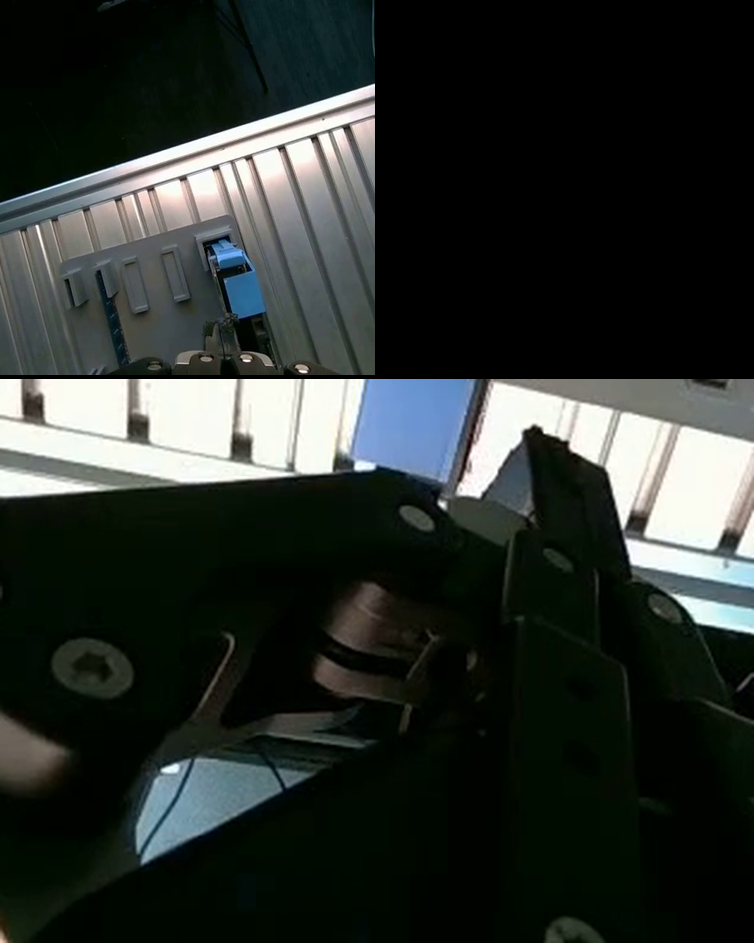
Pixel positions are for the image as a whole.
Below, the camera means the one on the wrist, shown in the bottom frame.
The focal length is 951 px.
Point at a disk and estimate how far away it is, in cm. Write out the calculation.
Position in the image: (413, 406)
Edges: (361, 396), (466, 420)
Apparent span = sqrt((466 - 361)^2 + (420 - 396)^2) = 108 px
True span ≈ 2.1 cm
Distance from the camera = focal length * true span / apparent span = 951 * 2.1 / 108 = 18.5 cm
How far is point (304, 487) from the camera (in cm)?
10.9
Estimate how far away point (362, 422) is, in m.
0.190
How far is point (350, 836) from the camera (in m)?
0.074
